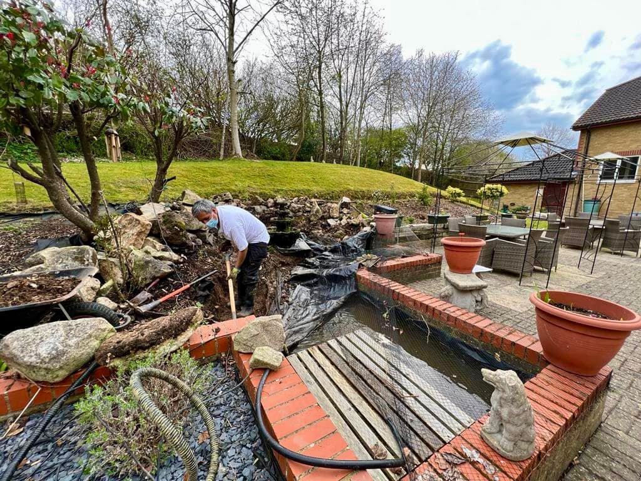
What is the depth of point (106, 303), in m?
2.145
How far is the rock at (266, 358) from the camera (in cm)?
157.4
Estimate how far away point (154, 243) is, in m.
3.372
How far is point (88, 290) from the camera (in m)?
2.107
